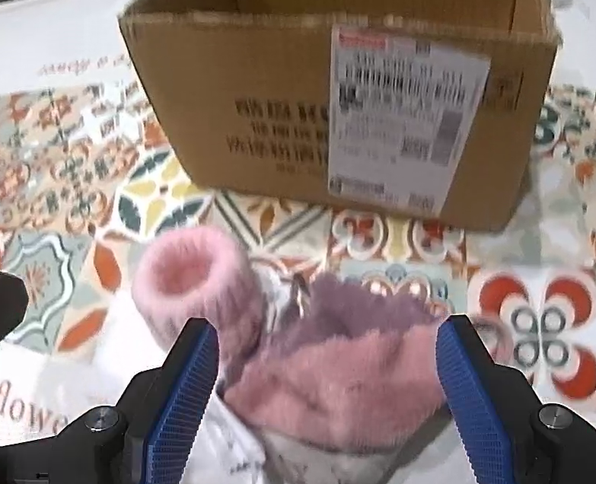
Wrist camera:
How much further from the camera does pixel (401, 301) appear to be than pixel (351, 42)? Answer in m.

Depth difference is 0.065 m.

How much further from the camera does pixel (48, 367) appear to be than the grey rounded pouch near (335, 474)? Answer in m.

Depth difference is 0.080 m.

How much further from the camera does pixel (4, 167) appear to be than pixel (474, 152)? Answer in m.

Depth difference is 0.179 m.

How much further from the camera does pixel (239, 141) appear to be than the pink fluffy cloth near (342, 383)? Answer in m.

Depth difference is 0.078 m.

What's the range from the camera to pixel (14, 109)? Answer in m.

Maybe 0.467 m.

